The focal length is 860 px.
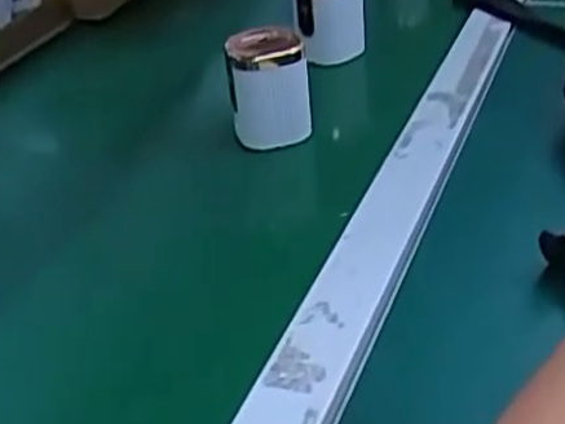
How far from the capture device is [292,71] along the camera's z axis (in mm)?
617

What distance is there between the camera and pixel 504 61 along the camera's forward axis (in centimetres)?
70.8

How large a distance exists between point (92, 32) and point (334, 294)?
0.545 meters

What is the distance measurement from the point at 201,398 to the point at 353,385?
299mm

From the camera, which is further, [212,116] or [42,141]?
[212,116]

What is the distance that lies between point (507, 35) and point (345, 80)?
145 millimetres

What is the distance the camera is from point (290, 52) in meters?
0.608

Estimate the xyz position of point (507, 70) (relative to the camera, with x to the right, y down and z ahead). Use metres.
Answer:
(0.180, -0.113, 0.698)

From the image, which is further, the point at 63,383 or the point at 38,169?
the point at 38,169

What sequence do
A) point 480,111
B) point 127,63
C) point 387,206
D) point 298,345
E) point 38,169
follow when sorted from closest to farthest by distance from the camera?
1. point 298,345
2. point 387,206
3. point 480,111
4. point 38,169
5. point 127,63

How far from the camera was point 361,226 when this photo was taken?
0.516m

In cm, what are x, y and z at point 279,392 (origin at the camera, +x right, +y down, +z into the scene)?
(-0.1, 8.6, 40.9)

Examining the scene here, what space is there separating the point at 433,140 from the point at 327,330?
0.687ft

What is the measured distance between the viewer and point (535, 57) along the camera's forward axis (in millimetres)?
717

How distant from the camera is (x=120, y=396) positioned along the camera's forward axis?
667mm

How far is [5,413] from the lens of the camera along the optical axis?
26.11 inches

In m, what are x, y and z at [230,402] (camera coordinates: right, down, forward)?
(-0.042, 0.155, 0.696)

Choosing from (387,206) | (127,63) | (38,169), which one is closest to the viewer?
(387,206)

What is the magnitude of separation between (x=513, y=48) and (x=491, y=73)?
5.3 centimetres

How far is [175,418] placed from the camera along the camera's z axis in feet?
2.267

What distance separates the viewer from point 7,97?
0.824 m

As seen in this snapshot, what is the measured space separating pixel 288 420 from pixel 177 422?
0.322m

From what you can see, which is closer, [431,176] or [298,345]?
[298,345]
